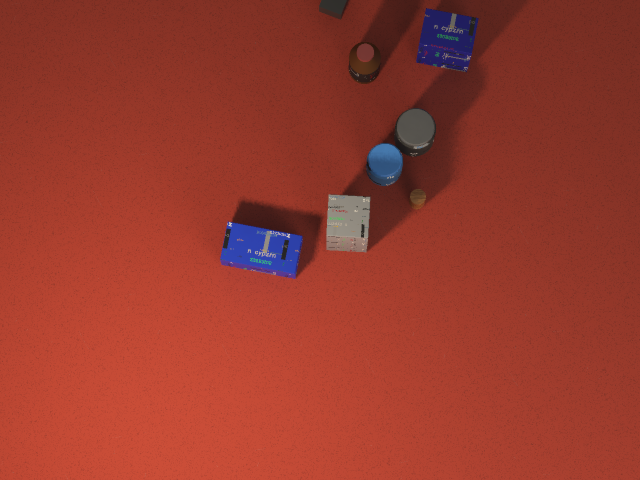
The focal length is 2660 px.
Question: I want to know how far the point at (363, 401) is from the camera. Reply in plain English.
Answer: Its depth is about 15.3 ft.

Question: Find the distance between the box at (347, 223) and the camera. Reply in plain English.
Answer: Somewhere near 14.8 ft.

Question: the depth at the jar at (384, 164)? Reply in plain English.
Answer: It's about 15.2 ft away.

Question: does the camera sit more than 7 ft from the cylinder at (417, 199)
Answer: Yes.

